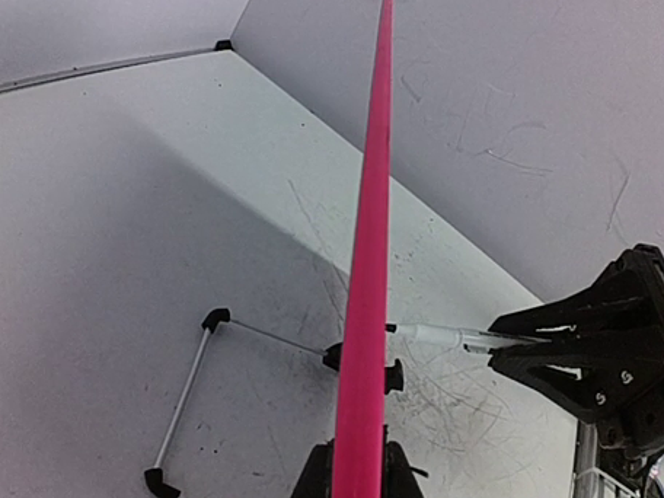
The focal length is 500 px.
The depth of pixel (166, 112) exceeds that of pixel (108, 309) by 20.2 cm.
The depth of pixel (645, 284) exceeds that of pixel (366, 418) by 13.9 cm.
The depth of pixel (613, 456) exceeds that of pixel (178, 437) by 16.9 cm.
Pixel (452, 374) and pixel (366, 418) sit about 43.5 cm from each other.
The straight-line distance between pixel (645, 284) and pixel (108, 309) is 34.7 cm.
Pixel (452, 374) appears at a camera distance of 47.9 cm.
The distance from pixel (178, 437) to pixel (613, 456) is 47.0 cm.
